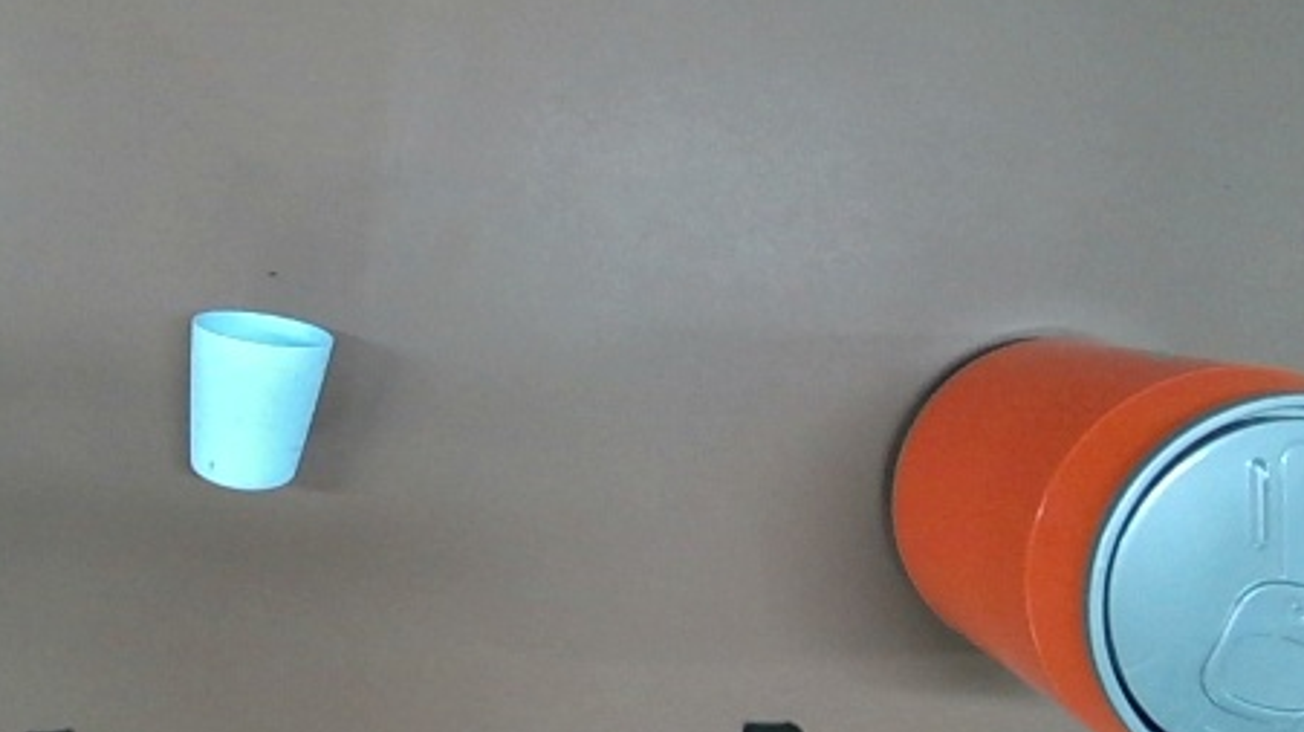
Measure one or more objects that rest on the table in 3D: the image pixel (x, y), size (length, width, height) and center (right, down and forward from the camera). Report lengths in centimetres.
light blue cup: [255, 377], [9.0, 7.0, 6.8], [-21.3, 1.8, 58.5] cm

